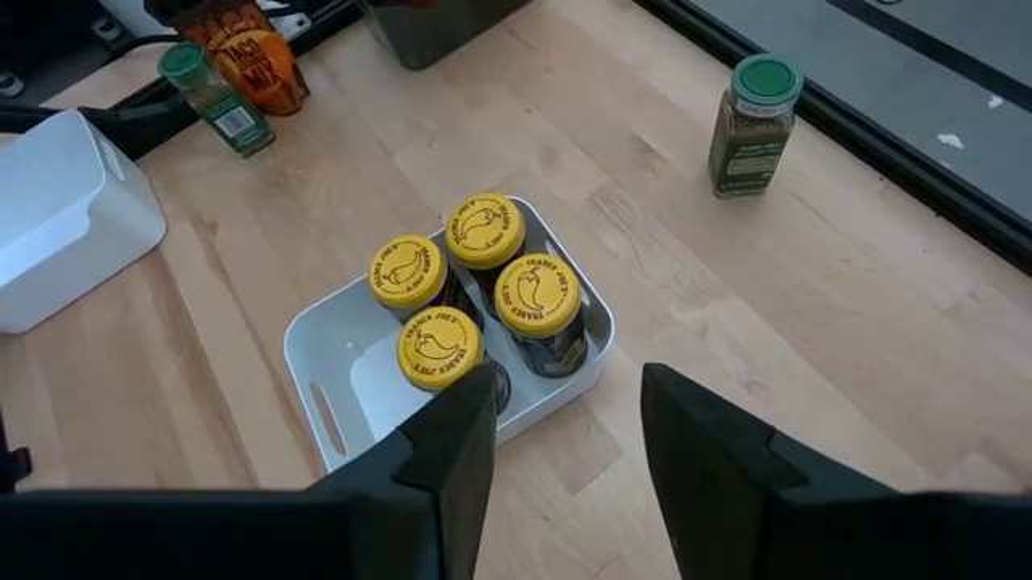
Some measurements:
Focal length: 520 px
**Question:** To find the white tray located at (342, 335) in a copy of this photo rotated 180 degrees, should you look on the right or left?
**Answer:** Right.

**Question:** If the green-lidded jar located at (220, 103) were slid straight up to the top edge of the photo, would it still be in the left half?
**Answer:** Yes.

